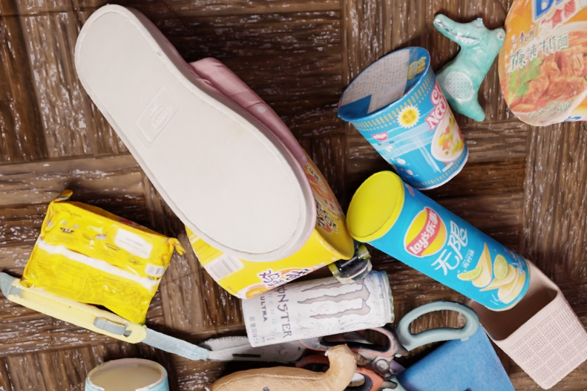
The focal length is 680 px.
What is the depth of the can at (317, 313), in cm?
68.6
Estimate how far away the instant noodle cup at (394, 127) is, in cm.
64.8
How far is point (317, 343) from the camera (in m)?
0.723
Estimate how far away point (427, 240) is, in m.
0.656
